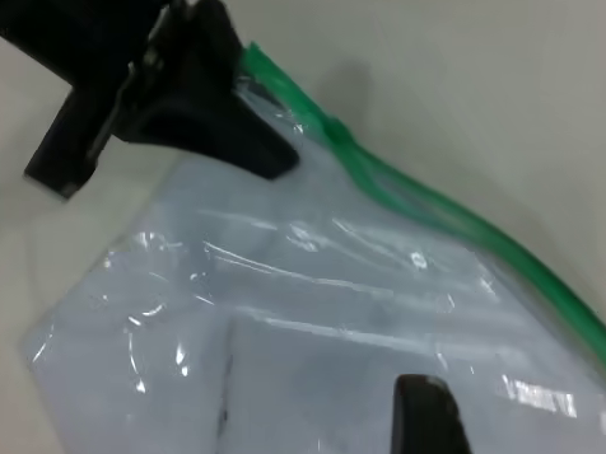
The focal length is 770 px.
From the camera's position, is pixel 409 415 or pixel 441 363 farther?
pixel 441 363

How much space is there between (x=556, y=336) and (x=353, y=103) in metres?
0.15

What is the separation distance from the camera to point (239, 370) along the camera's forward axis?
34.8cm

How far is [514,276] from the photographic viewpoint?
332mm

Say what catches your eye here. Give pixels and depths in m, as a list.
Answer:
- bag [284,351]: 0.345 m

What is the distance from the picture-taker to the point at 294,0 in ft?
1.43

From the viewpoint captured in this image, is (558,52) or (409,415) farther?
(558,52)

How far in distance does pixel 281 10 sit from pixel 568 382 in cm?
24.8

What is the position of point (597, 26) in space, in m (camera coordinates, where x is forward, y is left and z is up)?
(0.362, -0.134, 0.092)

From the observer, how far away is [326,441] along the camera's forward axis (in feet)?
1.06

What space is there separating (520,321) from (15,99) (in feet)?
1.04

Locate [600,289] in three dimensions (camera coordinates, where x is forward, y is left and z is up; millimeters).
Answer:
(313, -116, -24)

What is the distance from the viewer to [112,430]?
358 mm

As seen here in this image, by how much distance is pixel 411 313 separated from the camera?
33.9 cm

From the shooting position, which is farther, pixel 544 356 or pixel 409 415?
pixel 544 356

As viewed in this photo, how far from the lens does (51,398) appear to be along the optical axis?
1.246 feet

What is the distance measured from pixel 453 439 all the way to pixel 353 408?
0.23m

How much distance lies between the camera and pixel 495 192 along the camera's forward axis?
349 millimetres
